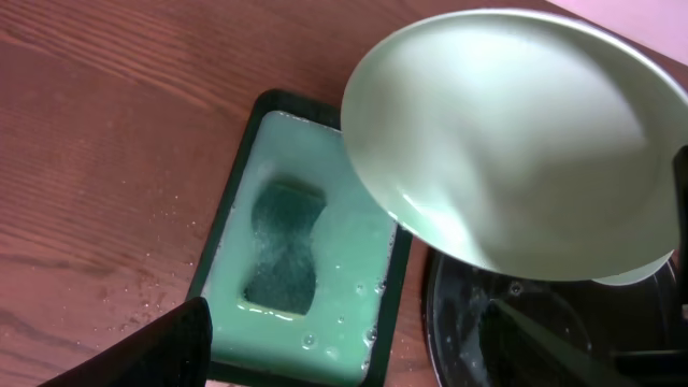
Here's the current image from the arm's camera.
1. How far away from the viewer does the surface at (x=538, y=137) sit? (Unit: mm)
174
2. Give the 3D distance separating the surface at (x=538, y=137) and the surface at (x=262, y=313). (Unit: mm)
276
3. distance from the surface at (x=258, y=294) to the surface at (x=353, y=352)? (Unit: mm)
109
